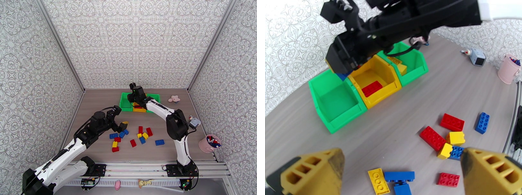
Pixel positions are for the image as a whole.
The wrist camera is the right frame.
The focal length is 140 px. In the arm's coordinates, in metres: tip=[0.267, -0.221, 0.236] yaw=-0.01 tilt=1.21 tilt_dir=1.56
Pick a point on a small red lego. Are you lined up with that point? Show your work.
Small red lego: pixel (448, 179)
Spot straight below the gripper: (398, 178)
Error right in the picture ≈ 0.113 m
Error up in the picture ≈ -0.011 m
Picture right, in the arm's axes = (cos(yaw), sin(yaw)) = (cos(-0.01), sin(-0.01)) = (1.000, -0.010)
Picture up, in the arm's axes = (-sin(yaw), cos(yaw)) = (0.010, 1.000)
Move = error right * picture right + error up * picture up = 0.113 * (1.000, -0.010) + (-0.011) * (0.010, 1.000) = (0.113, -0.012) m
Goal = tip + move = (0.267, -0.221) + (0.113, -0.012) = (0.380, -0.233) m
Length of the move = sqrt(0.113^2 + (-0.012)^2) = 0.114 m
Lined up (within 0.02 m)? 0.114 >= 0.02, so no
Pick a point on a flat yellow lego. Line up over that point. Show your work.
Flat yellow lego: pixel (378, 181)
Spot straight below the gripper: (398, 178)
Error right in the picture ≈ -0.046 m
Error up in the picture ≈ -0.006 m
Picture right, in the arm's axes = (cos(yaw), sin(yaw)) = (cos(-0.01), sin(-0.01)) = (1.000, -0.010)
Picture up, in the arm's axes = (-sin(yaw), cos(yaw)) = (0.010, 1.000)
Move = error right * picture right + error up * picture up = -0.046 * (1.000, -0.010) + (-0.006) * (0.010, 1.000) = (-0.046, -0.006) m
Goal = tip + move = (0.267, -0.221) + (-0.046, -0.006) = (0.221, -0.227) m
Length of the move = sqrt((-0.046)^2 + (-0.006)^2) = 0.046 m
Lined up already (within 0.02 m)? 0.046 >= 0.02, so no
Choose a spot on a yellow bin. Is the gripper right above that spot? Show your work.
Yellow bin: pixel (382, 96)
Spot straight below the gripper: (398, 178)
Error right in the picture ≈ -0.045 m
Error up in the picture ≈ 0.216 m
Picture right, in the arm's axes = (cos(yaw), sin(yaw)) = (cos(-0.01), sin(-0.01)) = (1.000, -0.010)
Picture up, in the arm's axes = (-sin(yaw), cos(yaw)) = (0.010, 1.000)
Move = error right * picture right + error up * picture up = -0.045 * (1.000, -0.010) + 0.216 * (0.010, 1.000) = (-0.043, 0.216) m
Goal = tip + move = (0.267, -0.221) + (-0.043, 0.216) = (0.224, -0.005) m
Length of the move = sqrt((-0.043)^2 + 0.216^2) = 0.220 m
Lined up (within 0.02 m)? 0.220 >= 0.02, so no
